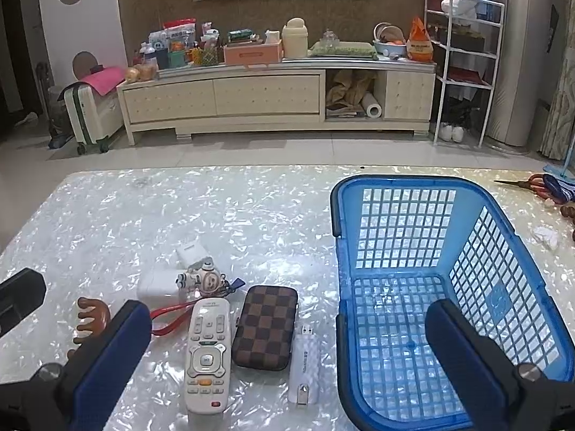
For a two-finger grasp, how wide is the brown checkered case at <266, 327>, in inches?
2.6 in
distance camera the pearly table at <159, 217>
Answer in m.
0.546 m
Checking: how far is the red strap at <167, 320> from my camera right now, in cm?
37.5 cm
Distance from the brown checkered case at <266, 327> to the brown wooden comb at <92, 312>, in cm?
23.6 cm
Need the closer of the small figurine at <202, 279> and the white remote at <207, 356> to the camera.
the white remote
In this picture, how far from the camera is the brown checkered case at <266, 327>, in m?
0.346 m
